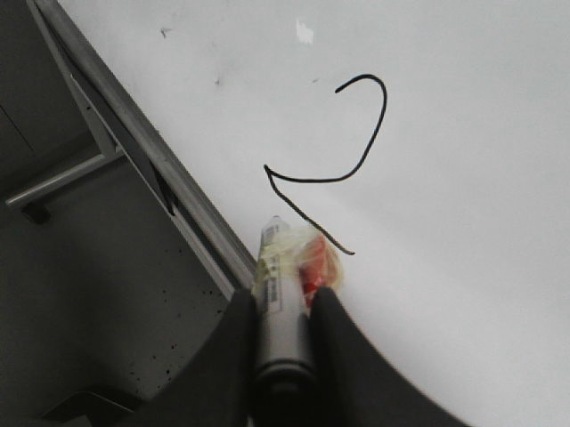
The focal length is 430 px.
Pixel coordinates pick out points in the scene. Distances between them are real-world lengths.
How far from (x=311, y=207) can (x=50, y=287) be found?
126.7cm

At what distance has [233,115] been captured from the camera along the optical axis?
308mm

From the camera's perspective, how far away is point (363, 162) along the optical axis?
256 millimetres

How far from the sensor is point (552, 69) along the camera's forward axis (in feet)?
0.672

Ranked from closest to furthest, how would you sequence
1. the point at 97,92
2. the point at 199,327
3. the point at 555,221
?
the point at 555,221, the point at 97,92, the point at 199,327

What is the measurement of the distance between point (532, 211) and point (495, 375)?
84 millimetres

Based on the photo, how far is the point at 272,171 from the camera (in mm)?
292

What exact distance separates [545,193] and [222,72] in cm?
21.7

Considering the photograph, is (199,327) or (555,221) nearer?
(555,221)

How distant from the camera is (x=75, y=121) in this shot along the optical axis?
1.158m

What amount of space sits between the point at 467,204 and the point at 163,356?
1.144m

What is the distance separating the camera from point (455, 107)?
0.228 meters

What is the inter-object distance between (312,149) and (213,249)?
10.9 centimetres

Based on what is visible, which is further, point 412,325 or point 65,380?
point 65,380

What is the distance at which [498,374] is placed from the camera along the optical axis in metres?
0.220

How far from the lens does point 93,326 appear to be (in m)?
1.254

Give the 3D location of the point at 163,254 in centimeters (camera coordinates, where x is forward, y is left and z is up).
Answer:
(124.6, 35.6, -14.5)

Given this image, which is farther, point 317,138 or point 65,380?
point 65,380

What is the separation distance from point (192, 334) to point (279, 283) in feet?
3.767

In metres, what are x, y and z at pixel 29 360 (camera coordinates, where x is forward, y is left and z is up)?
(1.221, 0.718, -0.435)

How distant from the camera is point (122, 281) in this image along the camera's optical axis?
1.263 meters

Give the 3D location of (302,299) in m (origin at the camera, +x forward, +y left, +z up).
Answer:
(0.119, -0.004, -0.026)

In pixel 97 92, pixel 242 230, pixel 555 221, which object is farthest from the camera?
pixel 97 92
